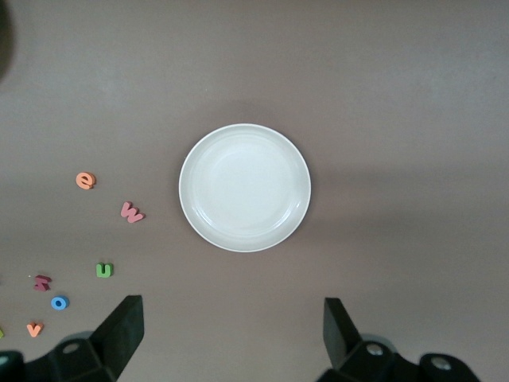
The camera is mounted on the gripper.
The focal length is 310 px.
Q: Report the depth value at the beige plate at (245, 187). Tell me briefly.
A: From the lens, the beige plate at (245, 187) is about 0.483 m away.
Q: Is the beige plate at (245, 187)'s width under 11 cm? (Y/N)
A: N
